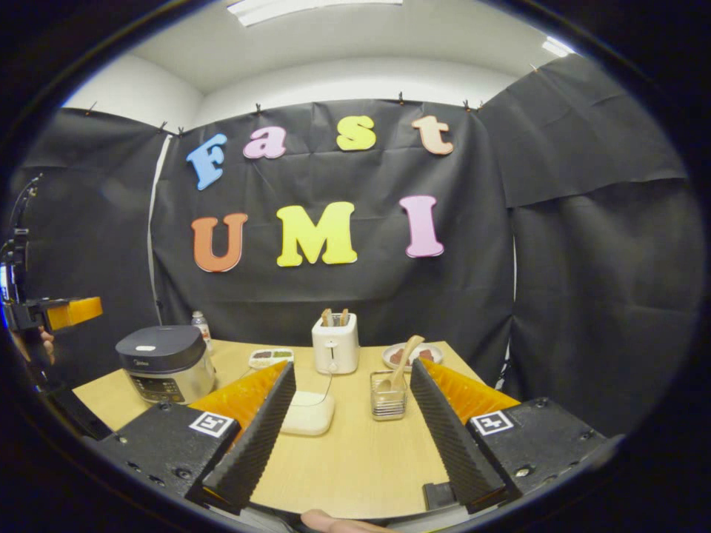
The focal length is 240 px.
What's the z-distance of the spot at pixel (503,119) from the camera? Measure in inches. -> Somewhere near 33.6 inches.
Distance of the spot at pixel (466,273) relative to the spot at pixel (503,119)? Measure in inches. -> ~39.5 inches
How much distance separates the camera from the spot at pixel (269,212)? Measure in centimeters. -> Roughly 102.4 centimeters.
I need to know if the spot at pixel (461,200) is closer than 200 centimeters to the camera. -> yes
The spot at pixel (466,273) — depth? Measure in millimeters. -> That's 985 millimeters.
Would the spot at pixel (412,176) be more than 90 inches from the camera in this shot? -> no
